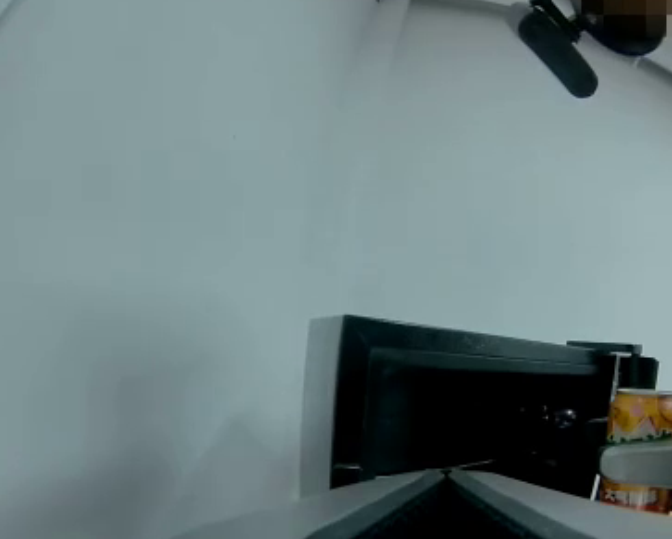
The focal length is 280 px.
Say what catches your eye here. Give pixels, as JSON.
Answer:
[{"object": "fridge", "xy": [456, 406]}, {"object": "can", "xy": [645, 417]}]

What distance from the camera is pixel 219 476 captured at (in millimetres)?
578

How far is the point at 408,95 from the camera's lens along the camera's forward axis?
43.46 inches

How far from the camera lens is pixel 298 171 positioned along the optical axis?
0.902m

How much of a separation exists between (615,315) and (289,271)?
121.8cm

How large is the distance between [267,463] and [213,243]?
539 mm

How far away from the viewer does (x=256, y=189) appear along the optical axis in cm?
72.3

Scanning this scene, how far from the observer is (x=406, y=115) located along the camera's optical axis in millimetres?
1086

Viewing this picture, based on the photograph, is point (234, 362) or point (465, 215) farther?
point (465, 215)

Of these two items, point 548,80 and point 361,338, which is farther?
point 548,80

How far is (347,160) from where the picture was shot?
1103 millimetres

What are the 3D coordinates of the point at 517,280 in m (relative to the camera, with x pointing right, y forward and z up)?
(0.626, 0.846, -0.019)

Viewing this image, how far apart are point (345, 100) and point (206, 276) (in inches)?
36.88

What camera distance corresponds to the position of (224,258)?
0.649 metres

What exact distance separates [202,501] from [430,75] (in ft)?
5.327

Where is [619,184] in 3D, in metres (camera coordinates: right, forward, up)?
(1.110, 0.776, 0.437)

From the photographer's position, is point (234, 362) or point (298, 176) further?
point (298, 176)

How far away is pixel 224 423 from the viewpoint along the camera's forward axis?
24.57 inches
